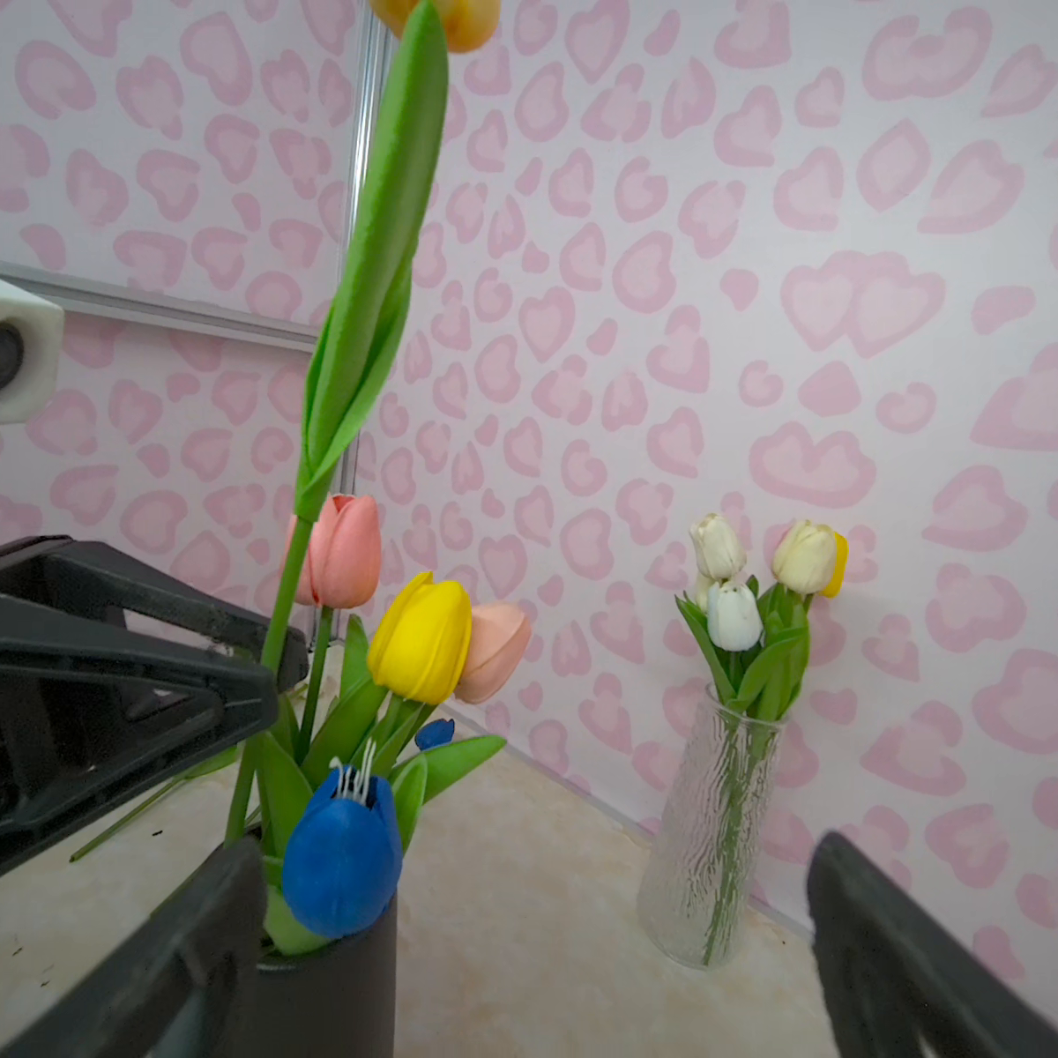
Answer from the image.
(1) If the arm drove the camera straight at either of the blue tulip at <341, 868> or the leaf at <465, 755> at the same speed, which would leave more time to stop before impact?
Solution: the leaf
(2) When the wrist drifts right in the image from above the blue tulip at <341, 868>, is it going away from or toward the orange tulip at <500, 637>?
Solution: toward
(3) If the orange tulip at <500, 637> started tipping sideways toward the blue tulip at <341, 868>, which side of the orange tulip at <500, 637>, left or right as the camera sees it, would need a brace?
Solution: left
(4) Cropping in from just one edge, from which edge, top or bottom, would the blue tulip at <341, 868> survive longer than the orange tulip at <500, 637>?
Solution: top
